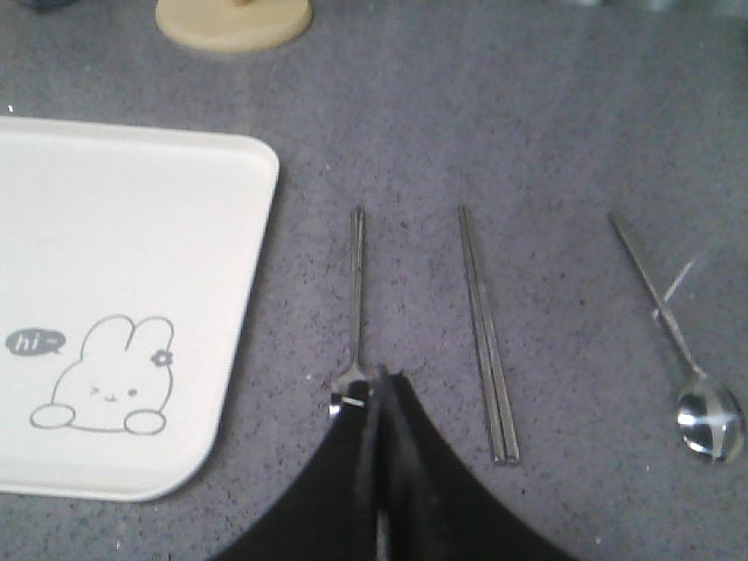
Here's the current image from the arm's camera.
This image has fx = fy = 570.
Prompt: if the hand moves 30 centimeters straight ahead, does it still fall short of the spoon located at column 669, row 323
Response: no

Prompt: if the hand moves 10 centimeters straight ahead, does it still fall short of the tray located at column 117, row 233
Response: yes

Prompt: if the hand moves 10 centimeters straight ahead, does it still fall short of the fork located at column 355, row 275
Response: yes

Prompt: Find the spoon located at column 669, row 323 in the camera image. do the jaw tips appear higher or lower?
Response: In the camera image, the jaw tips appear lower than the spoon located at column 669, row 323.

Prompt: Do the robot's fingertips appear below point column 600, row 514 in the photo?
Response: No.

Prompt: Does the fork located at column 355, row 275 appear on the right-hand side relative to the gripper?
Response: no

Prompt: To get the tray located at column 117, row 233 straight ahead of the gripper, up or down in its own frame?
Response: In the tool frame, pointing straight at the tray located at column 117, row 233 requires the gripper to move down.

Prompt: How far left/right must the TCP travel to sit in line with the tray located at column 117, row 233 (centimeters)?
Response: Probably 17.0 centimeters left.

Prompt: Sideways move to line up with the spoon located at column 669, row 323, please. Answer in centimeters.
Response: 17.6 centimeters right, roughly.

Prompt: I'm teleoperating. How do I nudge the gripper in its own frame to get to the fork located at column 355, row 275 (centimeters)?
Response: Move 1.4 centimeters left, 6.3 centimeters down and 24.4 centimeters forward.

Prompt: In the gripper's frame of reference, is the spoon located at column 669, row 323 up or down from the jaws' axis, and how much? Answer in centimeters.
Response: You'd move 8.4 centimeters down.

